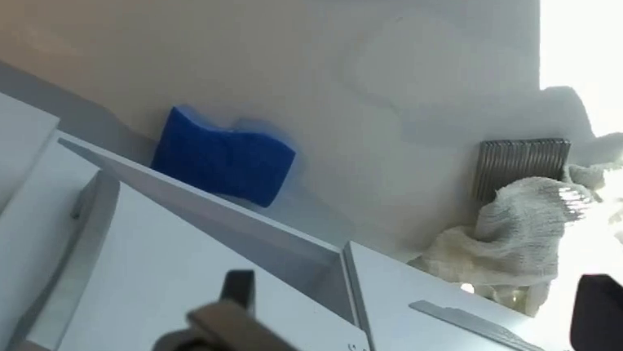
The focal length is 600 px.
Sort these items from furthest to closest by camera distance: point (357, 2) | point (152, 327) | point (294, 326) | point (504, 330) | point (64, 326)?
1. point (504, 330)
2. point (357, 2)
3. point (294, 326)
4. point (152, 327)
5. point (64, 326)

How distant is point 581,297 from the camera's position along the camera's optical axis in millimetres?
159

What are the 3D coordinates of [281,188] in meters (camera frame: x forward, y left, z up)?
(0.545, 0.027, -0.013)

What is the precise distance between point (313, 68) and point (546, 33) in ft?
0.63

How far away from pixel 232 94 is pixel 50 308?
31.3 cm

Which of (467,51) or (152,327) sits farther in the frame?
(467,51)

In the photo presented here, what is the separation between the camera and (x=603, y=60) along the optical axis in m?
0.52

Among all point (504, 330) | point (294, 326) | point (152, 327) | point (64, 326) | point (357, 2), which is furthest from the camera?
point (504, 330)

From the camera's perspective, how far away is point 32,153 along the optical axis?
0.38 m

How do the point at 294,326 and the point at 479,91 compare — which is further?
the point at 479,91

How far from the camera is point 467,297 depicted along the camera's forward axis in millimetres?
540

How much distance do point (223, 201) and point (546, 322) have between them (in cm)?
35.0

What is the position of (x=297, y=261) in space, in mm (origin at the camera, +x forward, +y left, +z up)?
(504, 12, -73)

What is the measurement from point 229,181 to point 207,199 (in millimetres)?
50

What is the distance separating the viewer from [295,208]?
21.88 inches

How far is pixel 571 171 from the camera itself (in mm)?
558

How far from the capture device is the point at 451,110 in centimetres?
52.9

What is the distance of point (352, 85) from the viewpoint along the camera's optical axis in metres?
0.51

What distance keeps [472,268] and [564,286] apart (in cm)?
10.5

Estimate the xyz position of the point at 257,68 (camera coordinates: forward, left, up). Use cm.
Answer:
(49.3, 4.4, 8.7)

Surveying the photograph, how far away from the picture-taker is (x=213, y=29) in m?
0.48

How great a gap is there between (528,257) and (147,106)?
1.203ft

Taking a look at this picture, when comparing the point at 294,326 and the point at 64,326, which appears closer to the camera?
the point at 64,326
